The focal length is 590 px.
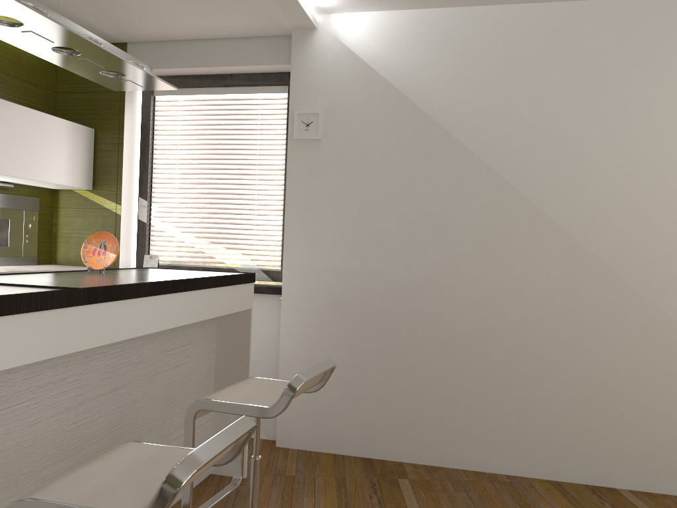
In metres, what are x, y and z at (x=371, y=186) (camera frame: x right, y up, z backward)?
(0.21, 0.41, -3.62)

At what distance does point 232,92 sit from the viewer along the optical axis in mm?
4130

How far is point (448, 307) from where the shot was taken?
11.5 feet

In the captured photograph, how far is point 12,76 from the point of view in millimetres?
3850

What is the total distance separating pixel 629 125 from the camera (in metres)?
3.28

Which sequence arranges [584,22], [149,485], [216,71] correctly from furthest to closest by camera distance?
[216,71], [584,22], [149,485]

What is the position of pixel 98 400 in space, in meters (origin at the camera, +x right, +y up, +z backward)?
(-0.92, -0.56, -2.26)

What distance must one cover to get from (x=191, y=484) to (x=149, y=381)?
0.67m

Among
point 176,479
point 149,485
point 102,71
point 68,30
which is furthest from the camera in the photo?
point 102,71

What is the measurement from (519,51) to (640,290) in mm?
1529

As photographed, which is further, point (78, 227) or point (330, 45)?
point (78, 227)

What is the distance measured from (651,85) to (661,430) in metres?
1.91

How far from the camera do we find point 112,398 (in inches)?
92.2

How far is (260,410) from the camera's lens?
1993 millimetres

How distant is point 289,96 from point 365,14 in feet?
2.26

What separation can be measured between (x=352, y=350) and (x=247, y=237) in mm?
1138

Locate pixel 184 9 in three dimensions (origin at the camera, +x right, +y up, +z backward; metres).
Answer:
(-0.92, 1.45, -3.48)

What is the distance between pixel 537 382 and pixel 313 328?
1371 millimetres

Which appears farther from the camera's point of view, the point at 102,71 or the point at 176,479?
the point at 102,71

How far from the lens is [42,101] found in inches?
162

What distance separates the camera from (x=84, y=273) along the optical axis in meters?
2.64

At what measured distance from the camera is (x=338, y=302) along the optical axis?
12.0 ft

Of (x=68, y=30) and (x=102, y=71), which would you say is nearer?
(x=68, y=30)
